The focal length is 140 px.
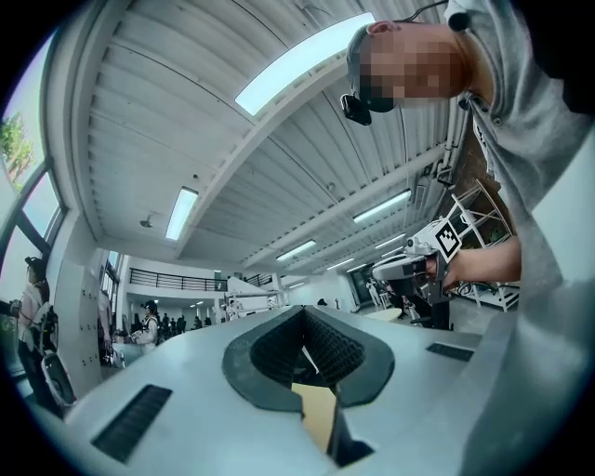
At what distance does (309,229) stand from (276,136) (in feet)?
6.130

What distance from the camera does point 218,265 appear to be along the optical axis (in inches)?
134.55

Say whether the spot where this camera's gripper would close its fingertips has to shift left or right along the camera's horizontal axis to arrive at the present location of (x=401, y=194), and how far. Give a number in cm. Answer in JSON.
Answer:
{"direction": "right", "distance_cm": 174.0}

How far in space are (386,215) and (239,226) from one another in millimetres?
3490

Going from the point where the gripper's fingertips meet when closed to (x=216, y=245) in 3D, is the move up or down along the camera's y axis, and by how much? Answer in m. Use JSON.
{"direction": "down", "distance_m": 0.156}

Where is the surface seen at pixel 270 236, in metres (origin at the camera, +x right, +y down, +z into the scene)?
(-0.665, -0.001, 3.060)

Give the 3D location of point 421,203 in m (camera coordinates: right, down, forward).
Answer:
(2.828, -0.783, 2.625)

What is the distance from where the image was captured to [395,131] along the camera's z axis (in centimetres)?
137.3

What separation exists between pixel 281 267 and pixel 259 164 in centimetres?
315.0

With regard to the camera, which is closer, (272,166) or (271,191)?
(272,166)

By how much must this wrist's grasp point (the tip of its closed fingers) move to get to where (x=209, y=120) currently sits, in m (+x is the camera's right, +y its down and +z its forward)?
(-0.840, -1.126, 0.825)

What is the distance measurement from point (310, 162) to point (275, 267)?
3161 millimetres

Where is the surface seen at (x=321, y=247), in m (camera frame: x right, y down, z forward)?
(0.603, 0.319, 3.974)

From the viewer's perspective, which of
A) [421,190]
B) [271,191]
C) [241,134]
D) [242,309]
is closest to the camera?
[241,134]

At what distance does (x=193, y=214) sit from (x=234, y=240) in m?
1.189

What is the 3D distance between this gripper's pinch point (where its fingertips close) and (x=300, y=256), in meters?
3.866

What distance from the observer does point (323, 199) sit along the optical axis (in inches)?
93.24

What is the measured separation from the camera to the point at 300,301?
15.335ft

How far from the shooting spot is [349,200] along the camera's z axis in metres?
2.450

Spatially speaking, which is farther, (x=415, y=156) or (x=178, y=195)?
(x=415, y=156)

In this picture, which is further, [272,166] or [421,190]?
[421,190]

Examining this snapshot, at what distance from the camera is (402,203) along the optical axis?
2933 millimetres

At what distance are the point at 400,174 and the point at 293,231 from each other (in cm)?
233.7

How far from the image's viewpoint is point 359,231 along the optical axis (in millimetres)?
3734

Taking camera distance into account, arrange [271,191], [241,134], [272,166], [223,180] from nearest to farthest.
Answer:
[241,134]
[223,180]
[272,166]
[271,191]

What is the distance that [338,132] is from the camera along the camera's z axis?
1.356 m

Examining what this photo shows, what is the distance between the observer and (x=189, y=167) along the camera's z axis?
4.135 feet
